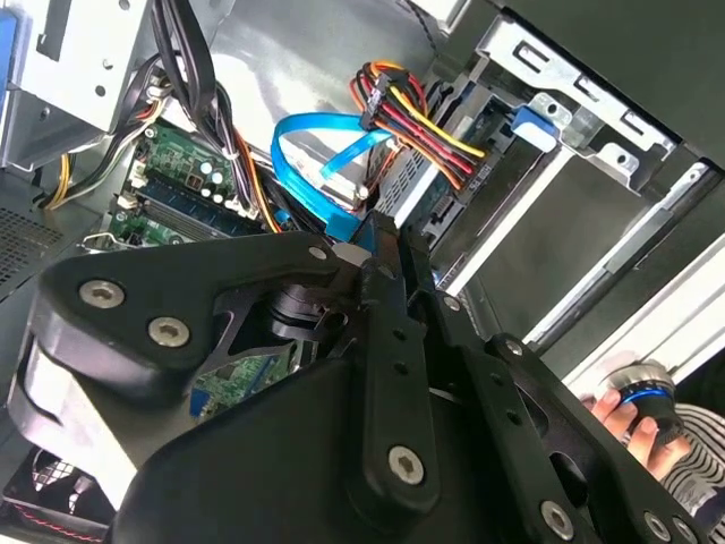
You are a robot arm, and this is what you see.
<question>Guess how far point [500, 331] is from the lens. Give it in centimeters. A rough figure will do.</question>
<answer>Its depth is about 27 centimeters.</answer>
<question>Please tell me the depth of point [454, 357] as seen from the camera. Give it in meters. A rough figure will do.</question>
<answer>About 0.11 meters from the camera.</answer>
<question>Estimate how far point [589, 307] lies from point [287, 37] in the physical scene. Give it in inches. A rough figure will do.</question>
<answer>10 inches</answer>
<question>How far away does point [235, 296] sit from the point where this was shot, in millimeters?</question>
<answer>94 millimeters from the camera.</answer>
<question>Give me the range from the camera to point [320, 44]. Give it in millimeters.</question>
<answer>294 millimeters.</answer>
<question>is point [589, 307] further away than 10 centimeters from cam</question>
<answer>yes</answer>
